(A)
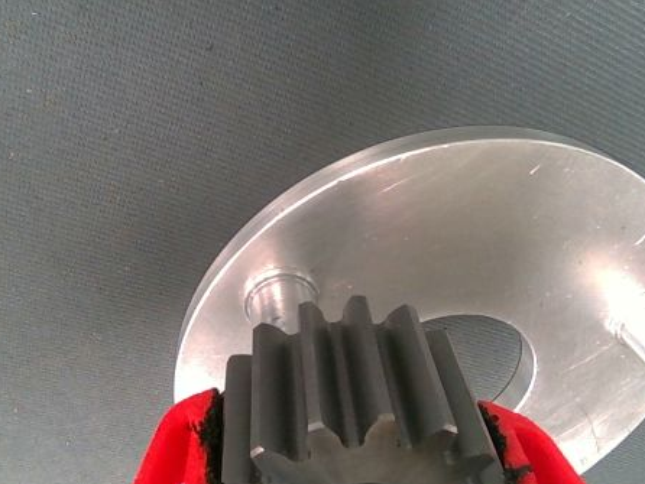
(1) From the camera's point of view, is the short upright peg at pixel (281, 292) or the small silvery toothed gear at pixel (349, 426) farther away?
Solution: short upright peg
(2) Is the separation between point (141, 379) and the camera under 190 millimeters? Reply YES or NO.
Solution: YES
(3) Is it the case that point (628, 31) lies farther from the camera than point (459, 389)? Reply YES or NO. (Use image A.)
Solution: YES
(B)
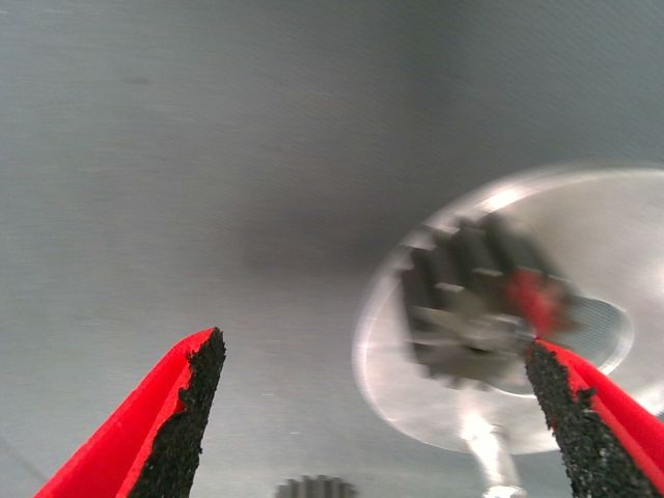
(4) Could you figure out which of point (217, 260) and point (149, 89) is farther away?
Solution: point (217, 260)
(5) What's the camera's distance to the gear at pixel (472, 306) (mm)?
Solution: 93
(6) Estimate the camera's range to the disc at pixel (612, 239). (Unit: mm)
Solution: 113
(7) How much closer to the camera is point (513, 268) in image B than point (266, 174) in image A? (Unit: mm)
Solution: 23
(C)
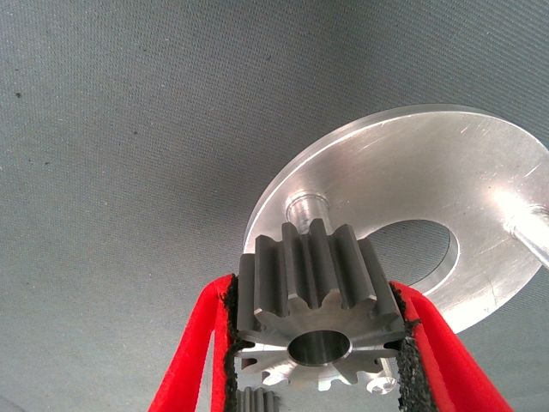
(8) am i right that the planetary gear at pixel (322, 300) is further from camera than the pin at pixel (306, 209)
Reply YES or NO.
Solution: NO
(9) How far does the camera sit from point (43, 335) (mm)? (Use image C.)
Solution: 161
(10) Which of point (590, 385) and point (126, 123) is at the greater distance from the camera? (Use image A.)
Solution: point (590, 385)
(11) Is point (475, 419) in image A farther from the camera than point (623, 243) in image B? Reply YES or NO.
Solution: NO
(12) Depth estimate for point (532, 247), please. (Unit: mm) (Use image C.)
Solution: 125
